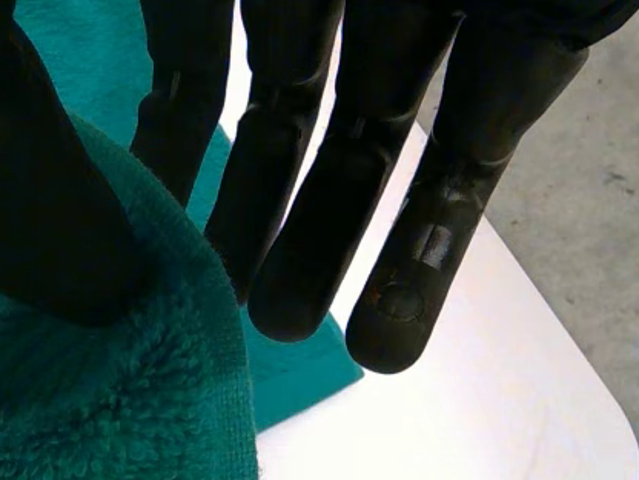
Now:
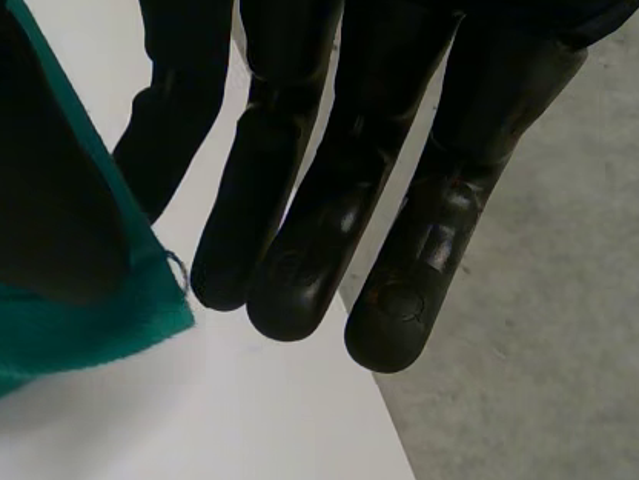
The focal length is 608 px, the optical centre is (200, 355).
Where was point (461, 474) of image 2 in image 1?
out of view
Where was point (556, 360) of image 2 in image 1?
out of view
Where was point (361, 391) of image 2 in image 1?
[542, 322]
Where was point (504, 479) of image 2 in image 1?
out of view
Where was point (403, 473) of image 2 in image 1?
[598, 390]
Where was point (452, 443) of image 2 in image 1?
out of view
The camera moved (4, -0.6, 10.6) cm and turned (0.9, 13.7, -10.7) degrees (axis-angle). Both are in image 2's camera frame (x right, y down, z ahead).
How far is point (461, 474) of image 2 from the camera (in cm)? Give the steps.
Same point in image 1: out of view, so can't triangulate
Depth ~ 56.0 cm
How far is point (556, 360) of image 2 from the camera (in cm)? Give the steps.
Same point in image 1: out of view, so can't triangulate
Depth ~ 49.9 cm
